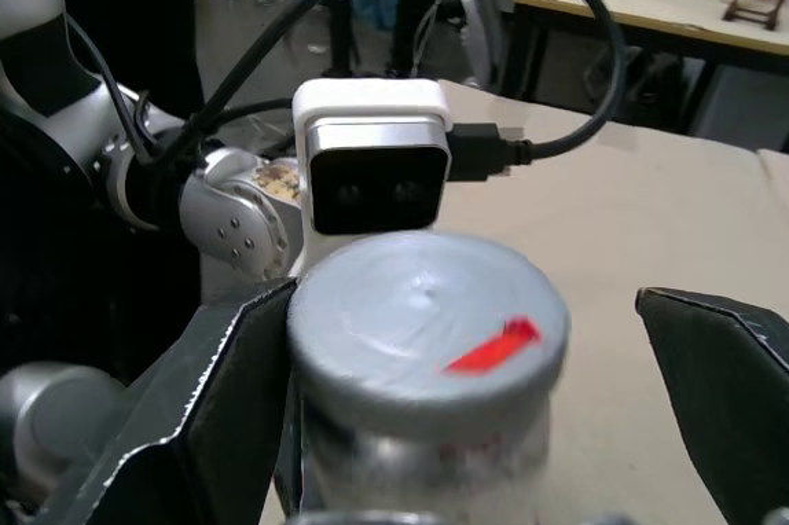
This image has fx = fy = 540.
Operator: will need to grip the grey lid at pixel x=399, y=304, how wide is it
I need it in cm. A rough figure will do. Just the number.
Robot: 4
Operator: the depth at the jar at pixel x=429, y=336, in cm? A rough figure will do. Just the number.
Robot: 8
